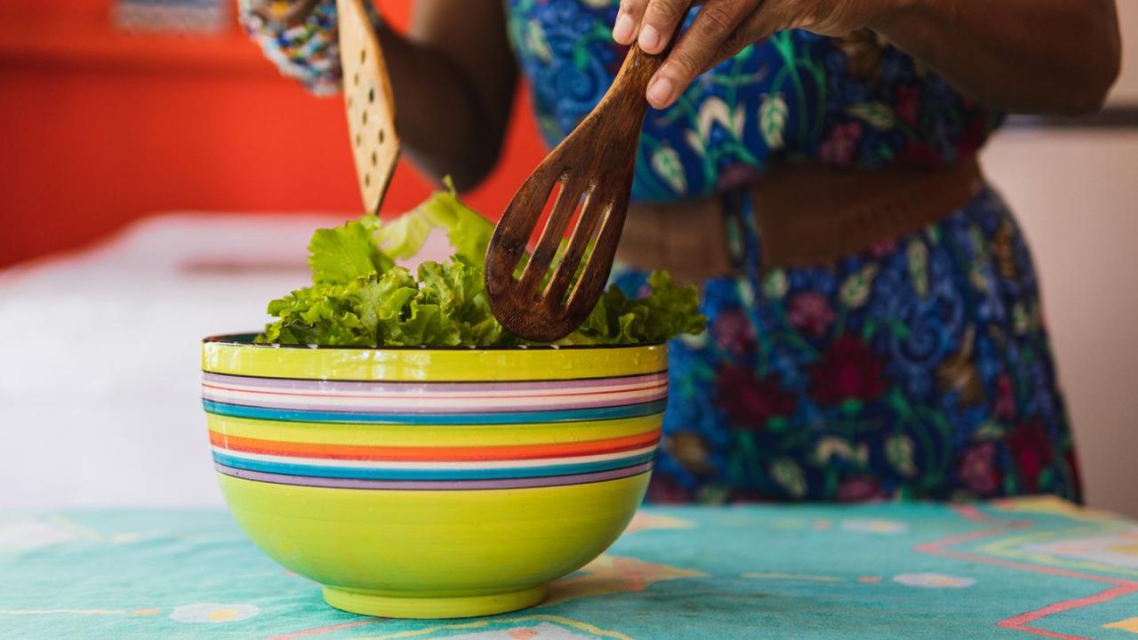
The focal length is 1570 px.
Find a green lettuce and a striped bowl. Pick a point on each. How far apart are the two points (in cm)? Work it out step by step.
Green lettuce: at (442, 290), depth ≈ 86.6 cm
Striped bowl: at (434, 465), depth ≈ 80.8 cm
Offset across the image ≈ 9.2 cm
Depth offset = 86.6 - 80.8 = 5.8 cm
Distance = sqrt(offset across the image^2 + depth offset^2) = sqrt(9.2^2 + 5.8^2) = 10.9 cm
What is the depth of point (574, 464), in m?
0.835
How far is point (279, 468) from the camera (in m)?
0.825
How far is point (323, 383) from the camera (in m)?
0.807
